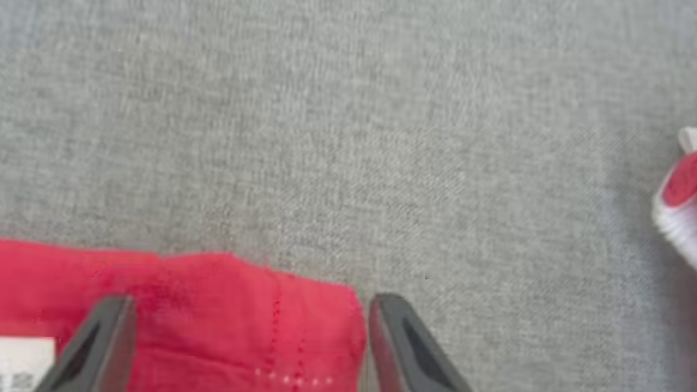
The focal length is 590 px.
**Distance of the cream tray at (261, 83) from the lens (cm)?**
not visible

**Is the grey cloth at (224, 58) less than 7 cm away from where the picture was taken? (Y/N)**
N

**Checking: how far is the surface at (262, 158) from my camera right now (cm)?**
12.3 cm

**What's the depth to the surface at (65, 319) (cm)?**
9.8 cm

